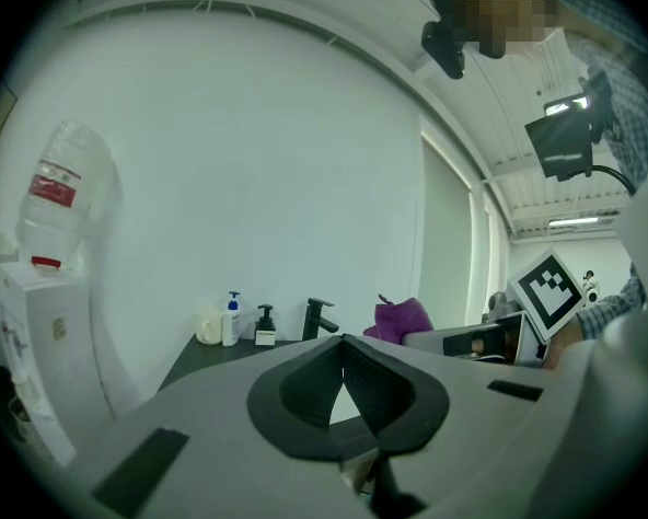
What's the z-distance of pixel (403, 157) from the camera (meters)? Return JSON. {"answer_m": 0.964}
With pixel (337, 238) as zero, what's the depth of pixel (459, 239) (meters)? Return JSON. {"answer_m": 0.796}
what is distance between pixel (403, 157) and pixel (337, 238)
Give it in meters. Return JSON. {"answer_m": 0.817}
